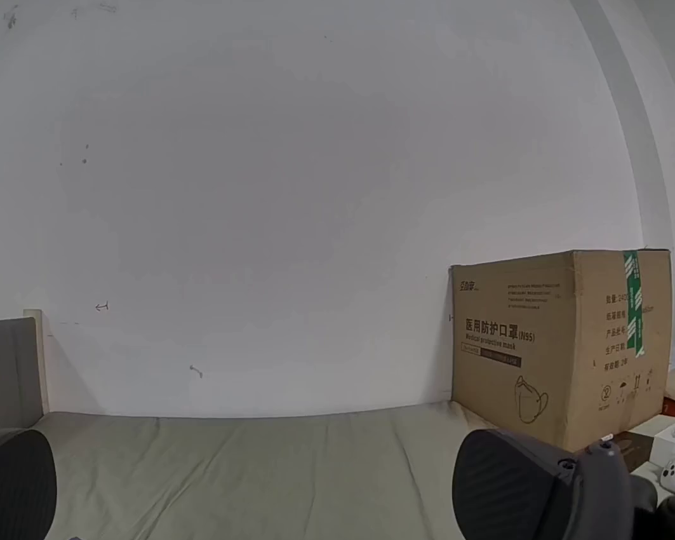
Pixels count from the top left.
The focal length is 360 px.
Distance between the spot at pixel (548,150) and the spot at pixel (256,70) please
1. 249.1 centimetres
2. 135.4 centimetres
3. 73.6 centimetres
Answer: 2
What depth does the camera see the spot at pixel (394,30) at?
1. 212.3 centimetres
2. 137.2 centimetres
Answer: 2
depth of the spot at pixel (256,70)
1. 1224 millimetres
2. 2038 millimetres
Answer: 1
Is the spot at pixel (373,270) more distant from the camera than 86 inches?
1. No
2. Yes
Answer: 1
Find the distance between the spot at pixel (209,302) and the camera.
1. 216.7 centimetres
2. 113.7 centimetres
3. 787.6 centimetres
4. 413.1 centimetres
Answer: 2
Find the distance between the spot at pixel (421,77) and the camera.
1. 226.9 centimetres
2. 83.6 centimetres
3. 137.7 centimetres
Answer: 3
